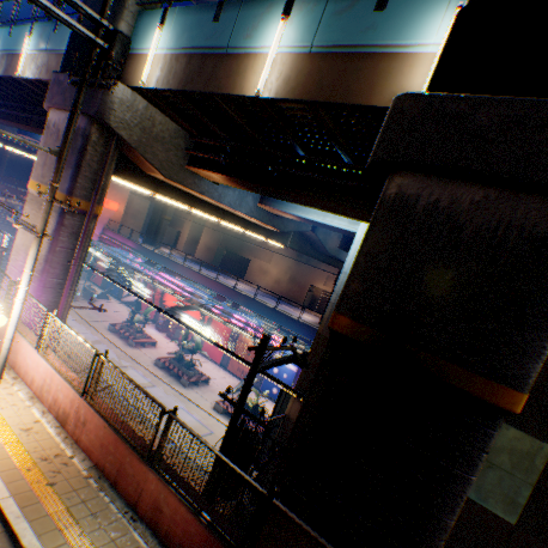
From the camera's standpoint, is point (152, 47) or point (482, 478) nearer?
point (152, 47)

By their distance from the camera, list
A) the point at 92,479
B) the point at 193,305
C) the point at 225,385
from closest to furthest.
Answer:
the point at 92,479
the point at 193,305
the point at 225,385

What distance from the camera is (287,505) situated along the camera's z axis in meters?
7.29

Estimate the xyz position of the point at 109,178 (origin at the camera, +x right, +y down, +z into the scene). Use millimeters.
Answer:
(-6185, -3534, 14161)

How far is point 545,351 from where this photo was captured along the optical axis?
19.1ft

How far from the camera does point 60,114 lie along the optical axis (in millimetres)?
14069

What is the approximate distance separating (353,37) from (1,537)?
38.7 ft

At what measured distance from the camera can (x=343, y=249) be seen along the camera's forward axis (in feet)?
101

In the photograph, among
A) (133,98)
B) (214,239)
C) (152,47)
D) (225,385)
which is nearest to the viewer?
(152,47)

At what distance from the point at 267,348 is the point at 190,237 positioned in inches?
2468

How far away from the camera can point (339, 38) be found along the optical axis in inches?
357

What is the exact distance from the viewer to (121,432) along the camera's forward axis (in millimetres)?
7635

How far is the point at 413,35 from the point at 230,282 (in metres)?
41.3

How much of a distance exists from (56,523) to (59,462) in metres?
1.65

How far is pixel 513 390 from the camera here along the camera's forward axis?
582 centimetres

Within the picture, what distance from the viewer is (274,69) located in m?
9.98

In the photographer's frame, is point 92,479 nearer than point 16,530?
No

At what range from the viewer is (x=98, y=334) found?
31.6 m

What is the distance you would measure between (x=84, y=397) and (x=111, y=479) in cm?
201

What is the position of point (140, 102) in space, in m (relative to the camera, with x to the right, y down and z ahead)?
(-4.78, -6.07, 13.69)

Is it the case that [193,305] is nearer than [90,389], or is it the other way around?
[90,389]

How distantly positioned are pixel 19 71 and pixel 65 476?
19.1 meters

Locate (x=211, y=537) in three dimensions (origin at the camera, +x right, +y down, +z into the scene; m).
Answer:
(-1.07, 4.46, 6.16)
